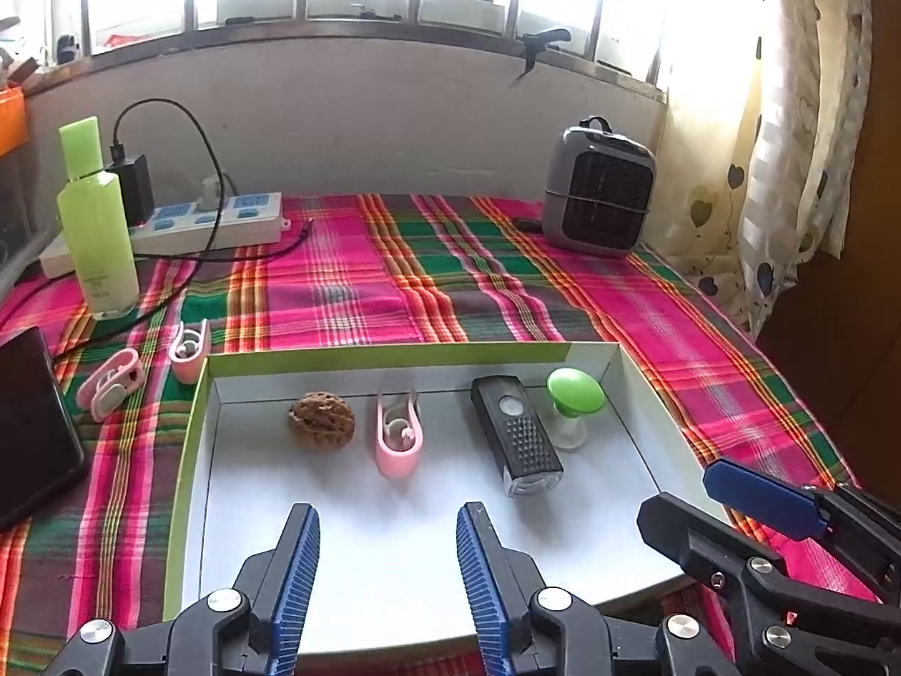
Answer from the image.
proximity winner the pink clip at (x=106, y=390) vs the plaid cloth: the plaid cloth
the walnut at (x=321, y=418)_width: 3 centimeters
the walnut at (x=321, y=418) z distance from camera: 20 centimeters
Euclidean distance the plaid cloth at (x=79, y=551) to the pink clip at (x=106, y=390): 9 centimeters
